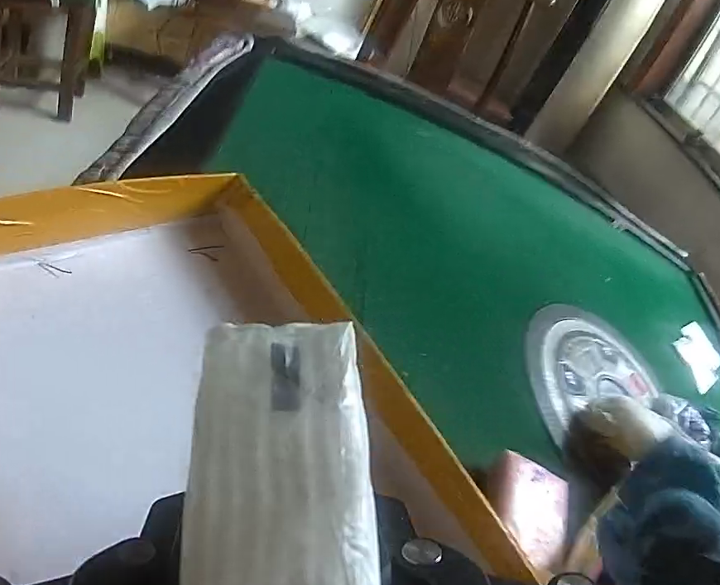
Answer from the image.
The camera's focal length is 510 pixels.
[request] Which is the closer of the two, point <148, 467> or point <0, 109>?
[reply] Point <148, 467> is nearer.
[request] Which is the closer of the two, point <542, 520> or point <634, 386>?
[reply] Point <542, 520> is nearer.
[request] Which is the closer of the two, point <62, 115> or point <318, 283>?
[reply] Point <318, 283> is nearer.
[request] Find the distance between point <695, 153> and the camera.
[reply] The camera is 158.2 cm from point <695, 153>.
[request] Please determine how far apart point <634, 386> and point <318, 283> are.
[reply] Around 34.6 cm, point to point.
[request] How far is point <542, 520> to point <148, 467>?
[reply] Looks like 20.9 cm.
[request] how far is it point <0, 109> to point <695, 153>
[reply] It's about 251.4 cm.
